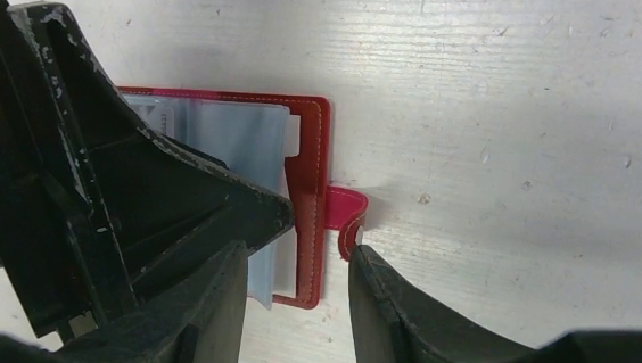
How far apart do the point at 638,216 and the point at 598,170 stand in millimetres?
24

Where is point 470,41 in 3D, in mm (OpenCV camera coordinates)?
(63, -59, 211)

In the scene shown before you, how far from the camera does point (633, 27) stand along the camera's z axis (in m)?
0.192

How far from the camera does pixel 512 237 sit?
0.218 metres

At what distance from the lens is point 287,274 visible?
10.01 inches

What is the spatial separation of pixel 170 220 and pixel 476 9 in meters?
0.149

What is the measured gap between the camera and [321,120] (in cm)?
23.3

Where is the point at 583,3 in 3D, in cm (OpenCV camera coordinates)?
(10.2, -6.9, 19.6)

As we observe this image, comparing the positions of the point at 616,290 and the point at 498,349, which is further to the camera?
the point at 616,290

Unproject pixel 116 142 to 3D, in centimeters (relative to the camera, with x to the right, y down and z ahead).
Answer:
(-5.9, -1.1, 14.1)

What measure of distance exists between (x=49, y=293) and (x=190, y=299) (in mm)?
70

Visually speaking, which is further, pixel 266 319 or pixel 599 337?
pixel 266 319

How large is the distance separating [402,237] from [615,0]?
0.420ft

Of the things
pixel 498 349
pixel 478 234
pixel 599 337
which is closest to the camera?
pixel 599 337

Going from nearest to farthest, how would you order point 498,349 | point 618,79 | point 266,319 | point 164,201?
1. point 498,349
2. point 164,201
3. point 618,79
4. point 266,319

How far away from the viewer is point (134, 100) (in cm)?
25.7

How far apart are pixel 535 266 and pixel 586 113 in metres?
0.068

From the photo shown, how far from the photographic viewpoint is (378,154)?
0.757ft

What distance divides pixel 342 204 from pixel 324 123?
0.129 feet

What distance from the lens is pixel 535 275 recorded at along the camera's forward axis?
217 millimetres

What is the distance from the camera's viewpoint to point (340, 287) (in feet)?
0.813

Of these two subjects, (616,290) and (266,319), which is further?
(266,319)

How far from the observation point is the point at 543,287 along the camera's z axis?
217mm
